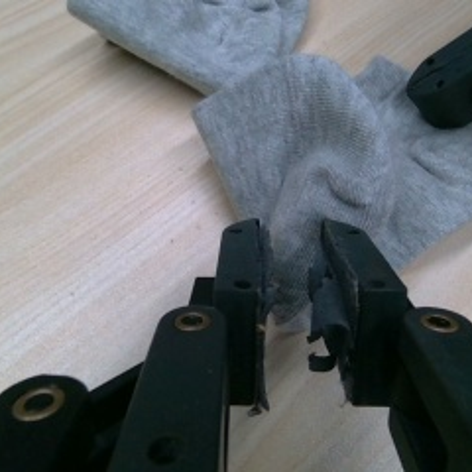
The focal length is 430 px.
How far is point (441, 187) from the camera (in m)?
0.14
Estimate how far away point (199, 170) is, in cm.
15.3
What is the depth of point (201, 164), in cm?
15.4
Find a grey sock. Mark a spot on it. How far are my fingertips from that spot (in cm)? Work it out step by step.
Where the fingertips would meet: at (290, 264), depth ≈ 11.4 cm
Grey sock: at (327, 152), depth ≈ 11.9 cm
Ahead = object depth − fingertip depth = 11.9 − 11.4 = 0.5 cm
Right of the fingertips ≈ 1.1 cm
Down from the fingertips ≈ -3.1 cm
Straight-line distance = √(ahead² + right² + down²) = √(0.5² + 1.1² + (-3.1)²) = 3.3 cm
